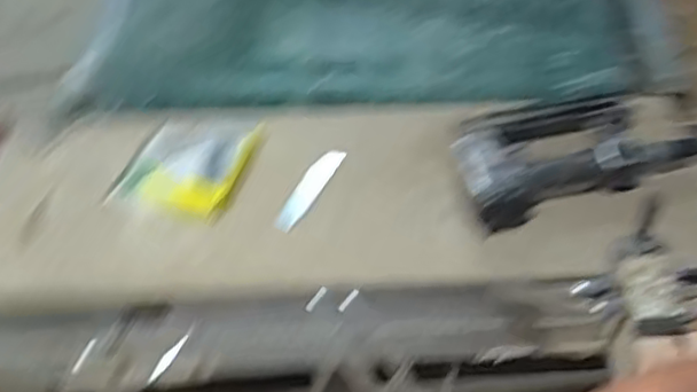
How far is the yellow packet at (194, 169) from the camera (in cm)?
88.1
